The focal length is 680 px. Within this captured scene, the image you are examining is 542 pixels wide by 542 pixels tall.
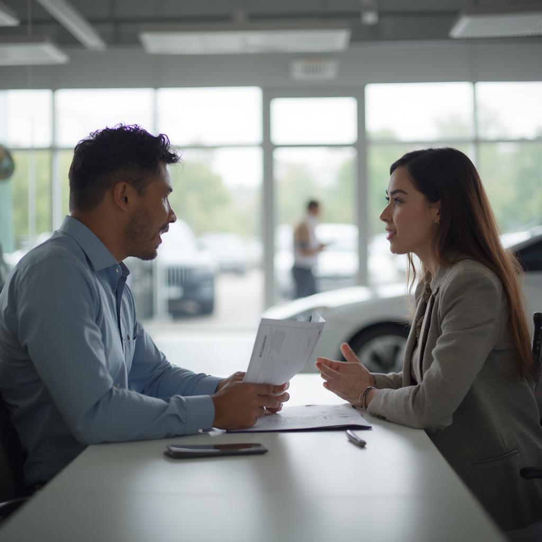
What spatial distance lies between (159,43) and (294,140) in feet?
10.5

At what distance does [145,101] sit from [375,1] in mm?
3233

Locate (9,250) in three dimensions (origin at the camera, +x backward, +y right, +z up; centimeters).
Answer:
(-661, -256, 20)

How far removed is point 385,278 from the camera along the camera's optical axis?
29.5ft

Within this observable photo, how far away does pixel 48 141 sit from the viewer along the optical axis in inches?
357

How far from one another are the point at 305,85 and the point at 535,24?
3588 mm

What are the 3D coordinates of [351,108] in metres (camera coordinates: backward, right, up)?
(-8.88, 1.06, 2.14)

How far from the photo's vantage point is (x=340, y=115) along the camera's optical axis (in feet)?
29.2

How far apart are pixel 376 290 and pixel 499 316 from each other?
310cm

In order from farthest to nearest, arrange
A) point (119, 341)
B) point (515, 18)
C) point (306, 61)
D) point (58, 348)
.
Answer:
1. point (306, 61)
2. point (515, 18)
3. point (119, 341)
4. point (58, 348)

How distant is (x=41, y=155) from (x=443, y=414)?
8.45m

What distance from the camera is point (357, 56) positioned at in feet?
28.9

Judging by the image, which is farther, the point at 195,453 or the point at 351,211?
the point at 351,211

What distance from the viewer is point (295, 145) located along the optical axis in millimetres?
8984

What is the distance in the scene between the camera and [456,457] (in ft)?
5.87

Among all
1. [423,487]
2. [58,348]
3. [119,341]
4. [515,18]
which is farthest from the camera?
[515,18]

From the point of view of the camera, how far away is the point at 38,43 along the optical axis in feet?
20.0

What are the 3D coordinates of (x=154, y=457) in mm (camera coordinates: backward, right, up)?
(-1390, -240, -382)

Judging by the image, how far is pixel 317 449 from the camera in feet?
4.75

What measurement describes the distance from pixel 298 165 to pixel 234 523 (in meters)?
8.16

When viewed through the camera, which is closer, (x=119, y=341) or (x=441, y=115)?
(x=119, y=341)

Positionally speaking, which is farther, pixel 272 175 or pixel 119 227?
pixel 272 175

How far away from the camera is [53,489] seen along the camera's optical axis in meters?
1.20
